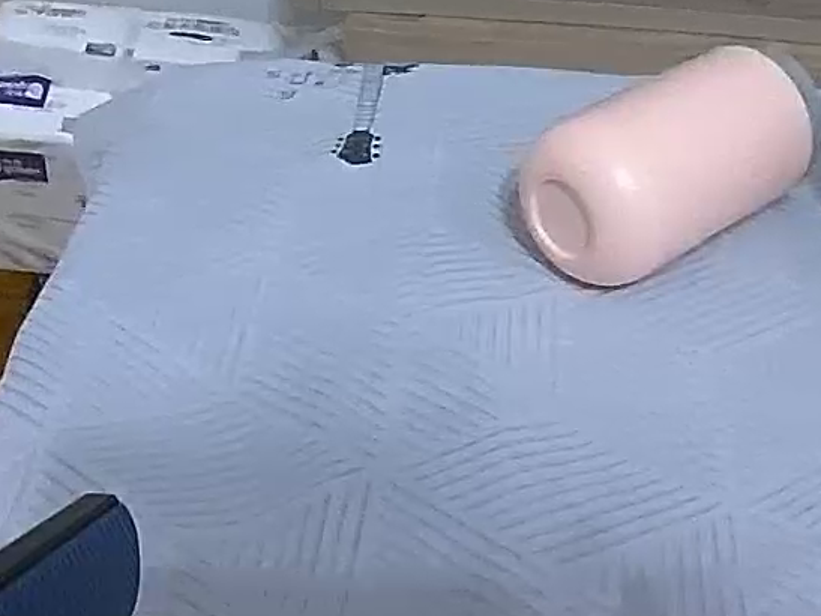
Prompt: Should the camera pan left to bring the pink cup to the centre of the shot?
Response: no

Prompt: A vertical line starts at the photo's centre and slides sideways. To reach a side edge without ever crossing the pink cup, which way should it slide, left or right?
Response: left

